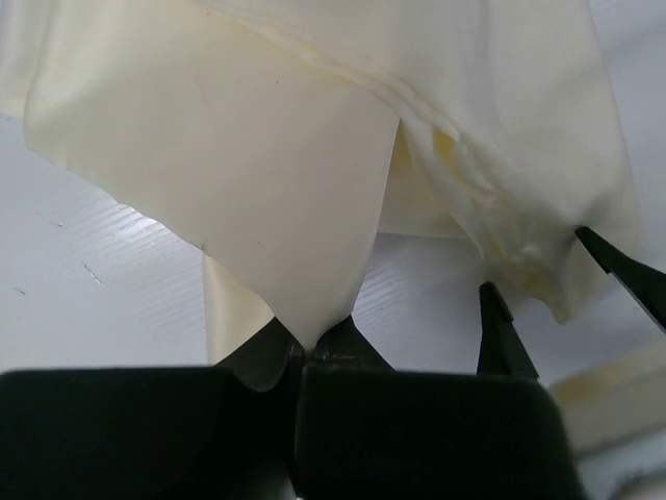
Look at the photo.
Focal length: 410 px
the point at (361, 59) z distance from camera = 19.8 cm
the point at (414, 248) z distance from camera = 24.3 cm
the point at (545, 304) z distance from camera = 25.9 cm
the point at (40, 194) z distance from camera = 22.3 cm
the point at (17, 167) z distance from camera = 21.7 cm
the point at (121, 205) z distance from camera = 22.8 cm
